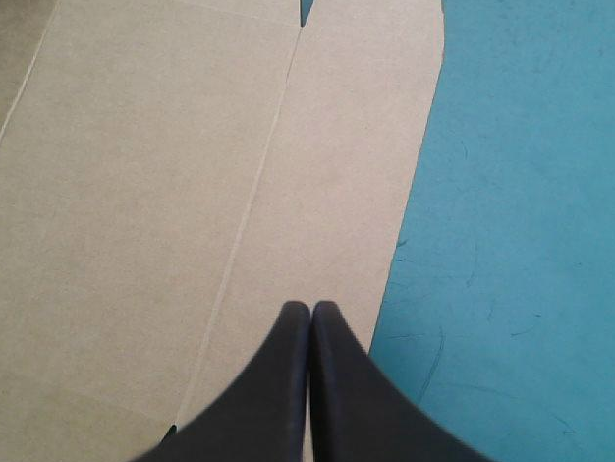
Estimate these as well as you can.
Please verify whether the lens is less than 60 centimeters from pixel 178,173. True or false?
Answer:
True
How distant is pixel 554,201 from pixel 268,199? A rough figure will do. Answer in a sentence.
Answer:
Measured point to point, pixel 268,199 and pixel 554,201 are 18 centimeters apart.
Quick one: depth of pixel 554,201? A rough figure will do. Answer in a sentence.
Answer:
Pixel 554,201 has a depth from the camera of 30 centimeters.
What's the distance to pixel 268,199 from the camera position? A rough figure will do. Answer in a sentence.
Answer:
The z-distance from the camera to pixel 268,199 is 32 centimeters.
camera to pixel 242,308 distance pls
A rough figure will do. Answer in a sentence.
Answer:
Pixel 242,308 appears at a camera distance of 31 centimeters.
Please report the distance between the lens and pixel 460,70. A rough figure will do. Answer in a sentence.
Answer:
From the viewpoint of this photo, pixel 460,70 is 33 centimeters away.
